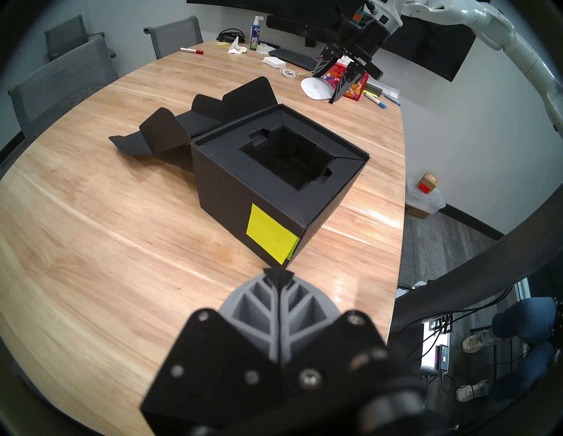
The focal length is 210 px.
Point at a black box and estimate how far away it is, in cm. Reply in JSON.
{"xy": [272, 159], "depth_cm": 43.6}
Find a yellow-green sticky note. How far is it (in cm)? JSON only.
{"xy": [268, 233], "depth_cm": 31.7}
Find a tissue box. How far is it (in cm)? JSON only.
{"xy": [333, 76], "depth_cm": 87.5}
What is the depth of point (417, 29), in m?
0.845
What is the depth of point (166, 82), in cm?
71.8
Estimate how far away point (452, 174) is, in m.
1.488
